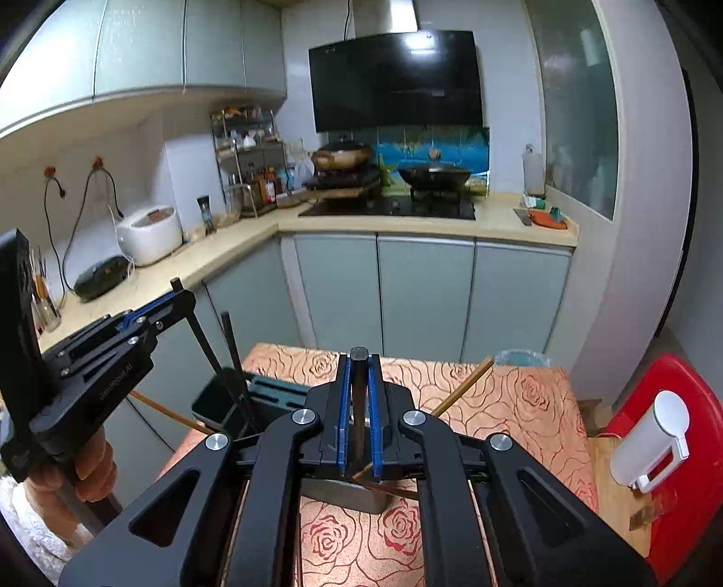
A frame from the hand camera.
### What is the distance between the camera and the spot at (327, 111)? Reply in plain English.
About 120 cm from the camera.

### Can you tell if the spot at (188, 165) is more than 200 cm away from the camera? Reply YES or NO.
NO.

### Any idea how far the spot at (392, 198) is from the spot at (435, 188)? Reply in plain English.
26 cm

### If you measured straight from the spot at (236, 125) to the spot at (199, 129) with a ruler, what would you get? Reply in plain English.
~19 cm

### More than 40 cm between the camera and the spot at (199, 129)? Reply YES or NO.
YES.

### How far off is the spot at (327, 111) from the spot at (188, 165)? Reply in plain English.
~74 cm

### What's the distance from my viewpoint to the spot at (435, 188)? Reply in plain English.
Maybe 105 cm.

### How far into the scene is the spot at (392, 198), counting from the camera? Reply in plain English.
126 cm.

